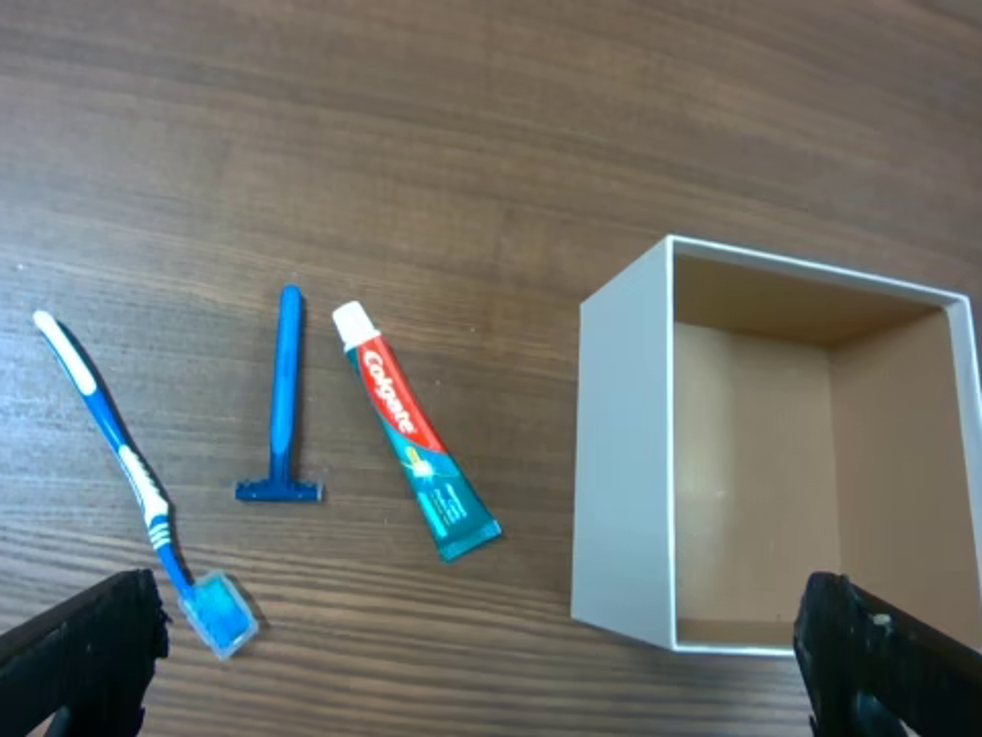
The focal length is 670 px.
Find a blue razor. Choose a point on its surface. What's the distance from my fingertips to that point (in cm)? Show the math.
Where the fingertips would meet: pixel (474, 605), depth ≈ 9.5 cm
Blue razor: pixel (279, 488), depth ≈ 33.0 cm
Forward = object depth - fingertip depth = 33.0 - 9.5 = 23.5 cm
Right of the fingertips ≈ -9.9 cm
Down from the fingertips ≈ 2.5 cm
Total distance = √(forward² + right² + down²) = √(23.5² + (-9.9)² + 2.5²) = 25.6 cm
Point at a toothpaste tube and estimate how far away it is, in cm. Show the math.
Pixel: (465, 529)
Edges: (351, 303), (473, 547)
Span in the image = √((473 - 351)² + (547 - 303)²) = 273 px
True span ≈ 14.3 cm
Distance from the camera = focal length · true span / span in the image = 670 · 14.3 / 273 = 35.1 cm
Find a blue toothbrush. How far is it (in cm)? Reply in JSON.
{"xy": [215, 607], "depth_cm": 30.9}
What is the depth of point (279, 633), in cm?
32.4
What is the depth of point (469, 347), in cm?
38.4
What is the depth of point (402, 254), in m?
0.386
